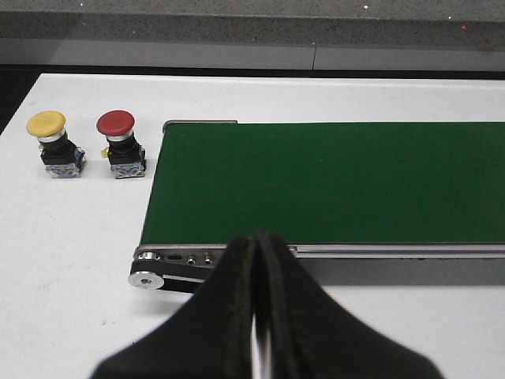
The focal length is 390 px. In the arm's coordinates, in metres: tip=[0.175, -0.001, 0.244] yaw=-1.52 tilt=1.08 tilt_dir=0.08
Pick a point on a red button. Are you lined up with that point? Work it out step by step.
Red button: pixel (116, 122)
Where the gripper would land if lowered straight down: below the picture
Offset right in the picture ≈ -0.146 m
Offset up in the picture ≈ 0.257 m
Picture right, in the arm's axes = (cos(yaw), sin(yaw)) = (cos(-1.52), sin(-1.52)) = (0.051, -0.999)
Picture up, in the arm's axes = (-sin(yaw), cos(yaw)) = (0.999, 0.051)
Move = offset right * picture right + offset up * picture up = -0.146 * (0.051, -0.999) + 0.257 * (0.999, 0.051) = (0.249, 0.159) m
Target = tip + move = (0.175, -0.001) + (0.249, 0.159) = (0.424, 0.158) m
Distance to move = sqrt(0.249^2 + 0.159^2) = 0.295 m
Lined up (within 0.02 m)? 0.295 >= 0.02, so no
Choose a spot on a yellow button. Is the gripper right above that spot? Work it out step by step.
Yellow button: pixel (46, 124)
Where the gripper would land if lowered straight down: below the picture
Offset right in the picture ≈ -0.217 m
Offset up in the picture ≈ 0.252 m
Picture right, in the arm's axes = (cos(yaw), sin(yaw)) = (cos(-1.52), sin(-1.52)) = (0.051, -0.999)
Picture up, in the arm's axes = (-sin(yaw), cos(yaw)) = (0.999, 0.051)
Move = offset right * picture right + offset up * picture up = -0.217 * (0.051, -0.999) + 0.252 * (0.999, 0.051) = (0.241, 0.230) m
Target = tip + move = (0.175, -0.001) + (0.241, 0.230) = (0.416, 0.229) m
Distance to move = sqrt(0.241^2 + 0.230^2) = 0.333 m
Lined up (within 0.02 m)? 0.333 >= 0.02, so no
